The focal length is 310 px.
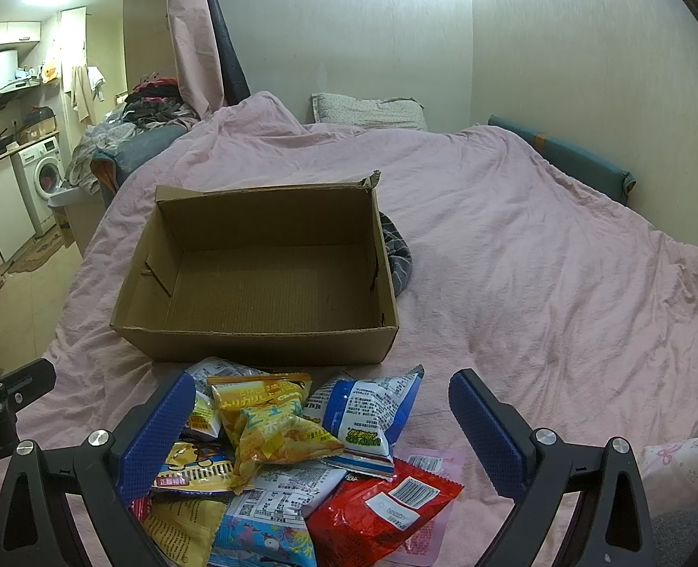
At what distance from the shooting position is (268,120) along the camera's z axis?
1.002m

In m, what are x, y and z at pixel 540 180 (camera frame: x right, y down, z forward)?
(0.646, -0.340, 0.852)

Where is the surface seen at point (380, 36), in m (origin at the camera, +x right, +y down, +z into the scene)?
(0.214, -1.401, 1.344)

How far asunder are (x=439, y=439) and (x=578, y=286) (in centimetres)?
39.0

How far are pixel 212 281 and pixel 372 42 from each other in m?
1.705

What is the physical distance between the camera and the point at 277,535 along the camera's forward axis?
141 mm

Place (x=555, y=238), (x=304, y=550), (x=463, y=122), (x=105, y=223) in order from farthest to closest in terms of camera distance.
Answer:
(x=463, y=122), (x=555, y=238), (x=105, y=223), (x=304, y=550)

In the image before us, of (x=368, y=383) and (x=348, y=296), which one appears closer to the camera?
(x=368, y=383)

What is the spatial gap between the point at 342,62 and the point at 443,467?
1.839 meters

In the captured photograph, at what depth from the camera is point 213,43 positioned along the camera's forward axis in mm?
884

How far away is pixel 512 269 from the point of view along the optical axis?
0.468 m

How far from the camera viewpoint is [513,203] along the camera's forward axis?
0.692m

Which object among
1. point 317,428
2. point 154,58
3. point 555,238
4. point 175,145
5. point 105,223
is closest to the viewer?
point 317,428

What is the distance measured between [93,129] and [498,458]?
50.67 inches

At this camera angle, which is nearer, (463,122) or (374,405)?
(374,405)

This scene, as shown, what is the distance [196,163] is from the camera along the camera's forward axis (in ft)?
2.256

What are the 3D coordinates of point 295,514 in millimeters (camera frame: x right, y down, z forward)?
(-30, 143, 151)

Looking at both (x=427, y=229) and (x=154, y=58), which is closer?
(x=427, y=229)

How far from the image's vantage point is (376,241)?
1.116 feet

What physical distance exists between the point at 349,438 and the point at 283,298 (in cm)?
21.2

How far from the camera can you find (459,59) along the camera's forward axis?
56.85 inches

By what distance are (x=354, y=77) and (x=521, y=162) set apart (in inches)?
42.55

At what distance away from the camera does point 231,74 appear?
1059mm
